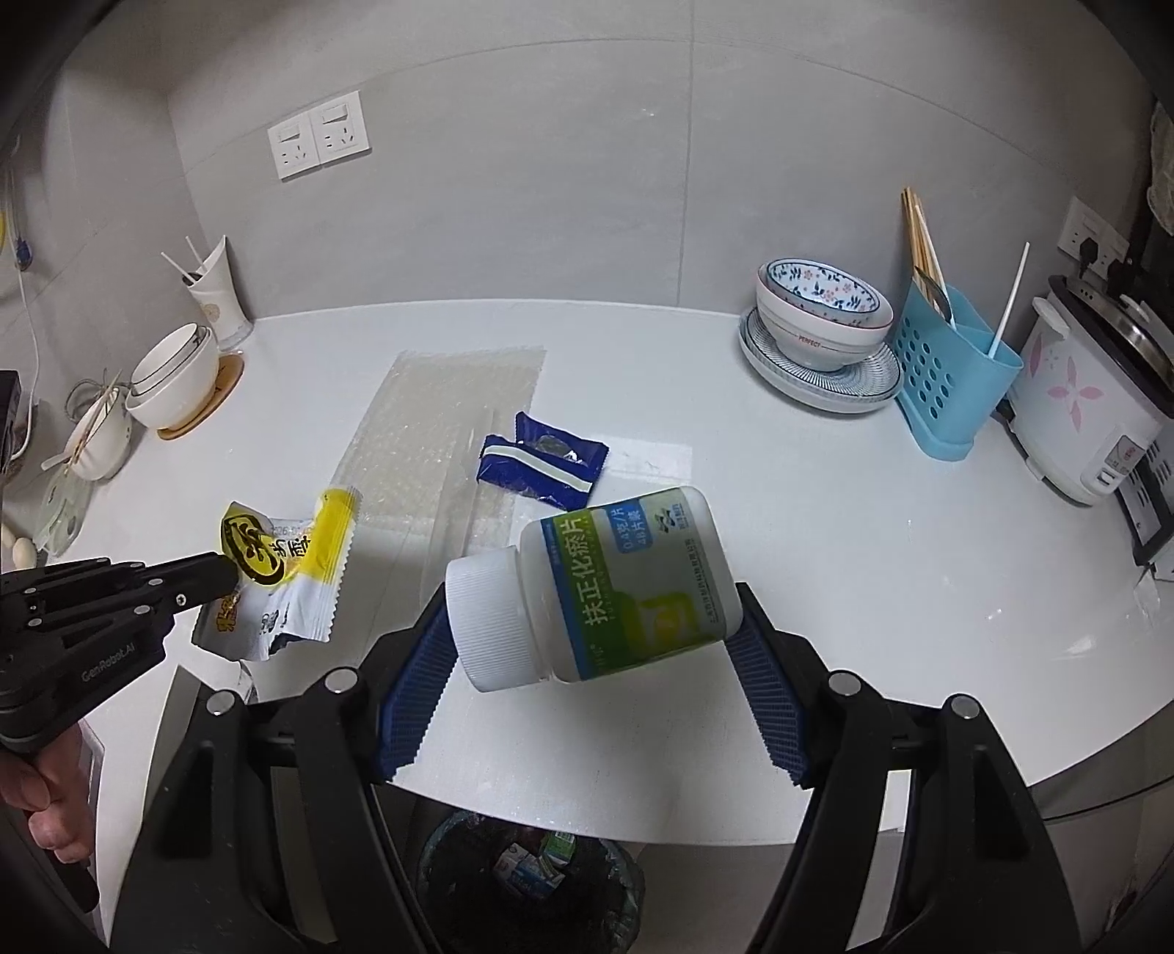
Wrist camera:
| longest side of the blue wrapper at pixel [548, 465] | 9 centimetres |
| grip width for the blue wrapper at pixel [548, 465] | 5 centimetres |
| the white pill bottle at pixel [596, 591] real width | 4 centimetres |
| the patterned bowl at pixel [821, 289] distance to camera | 45 centimetres |
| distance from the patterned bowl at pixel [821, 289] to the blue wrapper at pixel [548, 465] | 38 centimetres |
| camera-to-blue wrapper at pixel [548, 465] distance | 35 centimetres |
